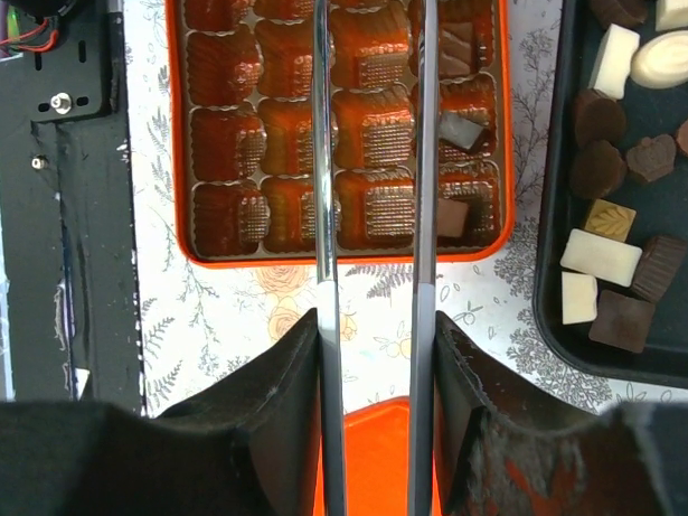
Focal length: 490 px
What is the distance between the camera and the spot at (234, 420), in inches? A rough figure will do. 3 in from the camera.
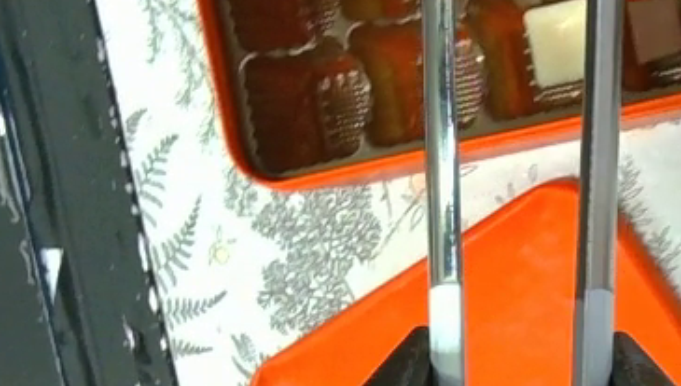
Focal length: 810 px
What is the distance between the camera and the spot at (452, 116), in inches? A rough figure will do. 5 in from the camera.
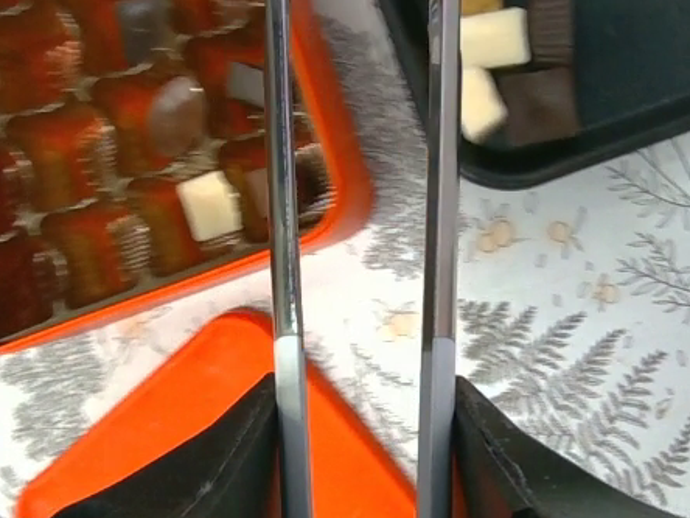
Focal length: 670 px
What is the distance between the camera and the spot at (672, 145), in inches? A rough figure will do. 11 in from the camera.
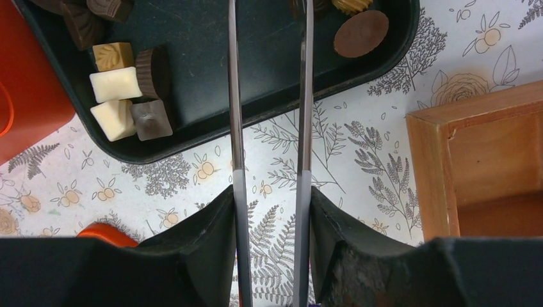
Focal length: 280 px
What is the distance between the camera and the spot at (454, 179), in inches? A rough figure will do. 8 in from the camera.
